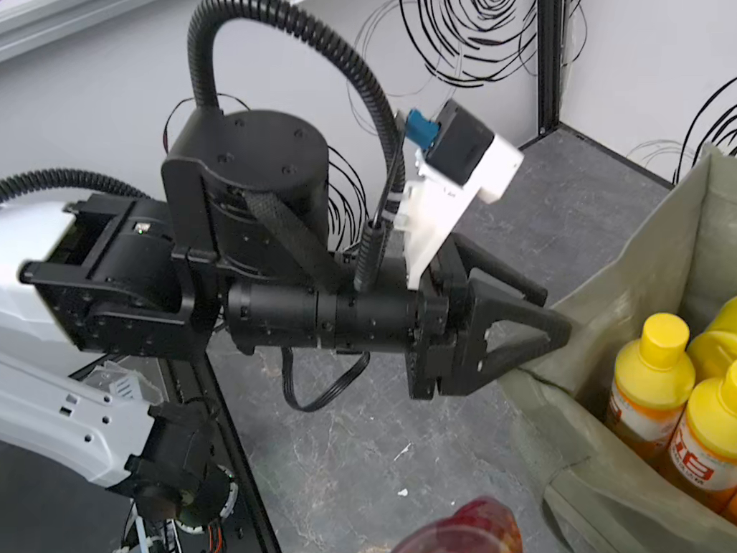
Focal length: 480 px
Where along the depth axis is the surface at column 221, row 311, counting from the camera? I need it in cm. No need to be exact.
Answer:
Roughly 29 cm from the viewpoint.
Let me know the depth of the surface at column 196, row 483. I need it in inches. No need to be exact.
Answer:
Roughly 19 in.
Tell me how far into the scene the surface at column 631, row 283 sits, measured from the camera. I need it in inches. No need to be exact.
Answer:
Somewhere near 12 in.
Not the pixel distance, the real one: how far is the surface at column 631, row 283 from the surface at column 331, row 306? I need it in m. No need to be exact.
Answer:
roughly 0.20 m
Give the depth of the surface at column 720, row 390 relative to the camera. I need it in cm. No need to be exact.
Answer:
About 27 cm from the camera.
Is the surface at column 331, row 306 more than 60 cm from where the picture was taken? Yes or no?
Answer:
No
